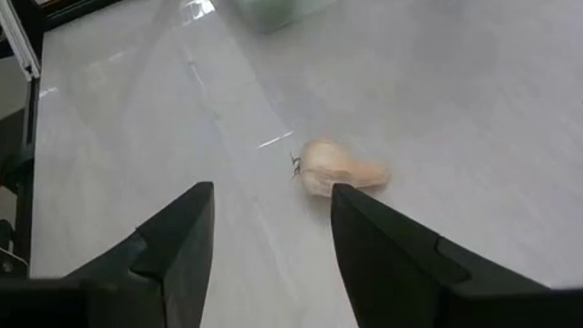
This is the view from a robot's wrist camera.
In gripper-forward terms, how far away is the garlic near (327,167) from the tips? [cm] 14.7
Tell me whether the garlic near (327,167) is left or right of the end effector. right
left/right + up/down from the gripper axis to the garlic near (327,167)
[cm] right 4.9, down 6.4
